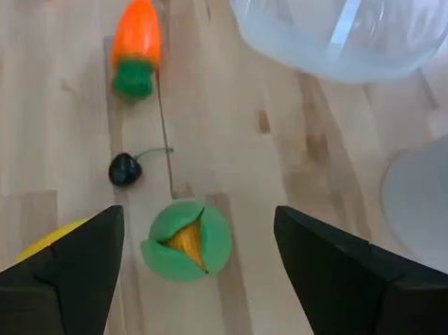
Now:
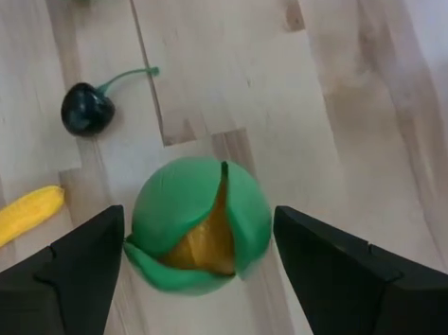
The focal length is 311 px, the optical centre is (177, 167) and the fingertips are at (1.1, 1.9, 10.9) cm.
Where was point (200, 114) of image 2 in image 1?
[198, 180]
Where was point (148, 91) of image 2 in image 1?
[165, 162]
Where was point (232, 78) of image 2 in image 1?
[221, 159]
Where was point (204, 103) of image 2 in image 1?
[201, 173]
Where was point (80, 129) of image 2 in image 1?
[119, 181]
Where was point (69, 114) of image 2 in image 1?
[114, 171]
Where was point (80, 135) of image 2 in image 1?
[117, 186]
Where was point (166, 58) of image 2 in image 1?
[179, 142]
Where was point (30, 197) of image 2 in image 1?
[78, 223]
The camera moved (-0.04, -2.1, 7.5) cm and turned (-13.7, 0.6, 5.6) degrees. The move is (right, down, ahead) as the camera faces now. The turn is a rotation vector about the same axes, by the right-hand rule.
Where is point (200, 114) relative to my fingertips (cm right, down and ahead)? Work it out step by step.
In image 1: (198, 180)
Lens distortion: small
Without the rotation = (198, 180) rotated by (13.7, -0.6, -5.6) degrees = (193, 103)
Disparity in y = 103 - 114 = -11 px
Pixels from centre = 103 - 167 = -64 px
Depth = (focal length · move down - pixels from centre · move ahead) / disparity = (311 · (-2.1) - (-64) · 7.5) / (-11) = (-653.1 - (-480)) / (-11) = -173.1 / (-11) = 15.7 cm
Right of the camera = (x - centre x) · depth / focal length = (200 - 177) · 15.7 / 311 = 1.2 cm
Down from the camera = (y - centre y) · depth / focal length = (114 - 167) · 15.7 / 311 = -2.7 cm
Offset = (right, down, depth) - fingertips = (1.2, -2.7, 15.7) - (1.1, 1.9, 10.9) = (0.1, -4.6, 4.8) cm
If I closed now, would that point be between the fingertips? no
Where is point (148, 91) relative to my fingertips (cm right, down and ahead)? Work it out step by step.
In image 1: (165, 162)
Lens distortion: small
Without the rotation = (165, 162) rotated by (13.7, -0.6, -5.6) degrees = (157, 87)
Disparity in x = 157 - 148 = 9 px, too small to triangulate
Depth ≈ 16.2 cm
Right of the camera = (x - centre x) · depth / focal length = (148 - 177) · 16.2 / 311 = -1.5 cm
Down from the camera = (y - centre y) · depth / focal length = (91 - 167) · 16.2 / 311 = -4.0 cm
Offset = (right, down, depth) - fingertips = (-1.5, -4.0, 16.2) - (1.1, 1.9, 10.9) = (-2.6, -5.9, 5.3) cm
If I closed now, would that point be between the fingertips? no
